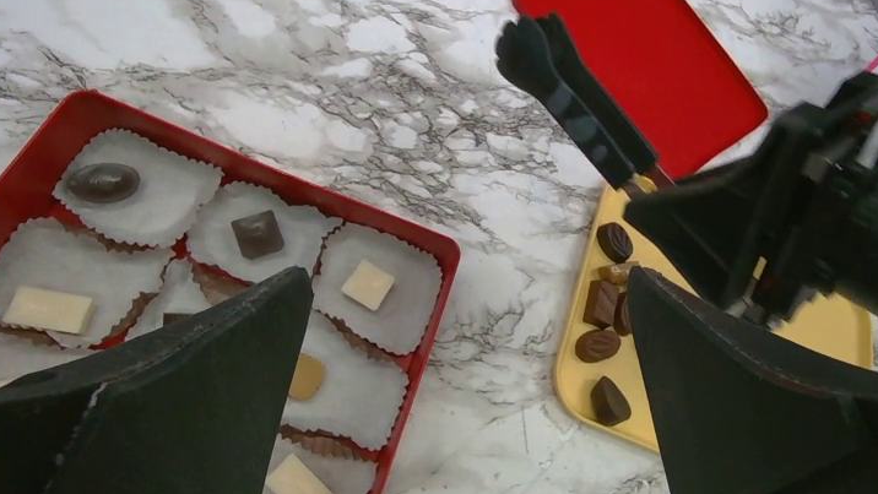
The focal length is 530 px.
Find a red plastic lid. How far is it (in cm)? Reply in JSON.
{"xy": [659, 63], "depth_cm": 55.8}
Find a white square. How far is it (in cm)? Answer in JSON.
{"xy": [367, 287], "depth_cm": 35.9}
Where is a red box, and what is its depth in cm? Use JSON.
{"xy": [16, 201], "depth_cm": 29.3}
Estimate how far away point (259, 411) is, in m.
0.115
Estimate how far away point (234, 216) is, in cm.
35.0
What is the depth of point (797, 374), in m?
0.075
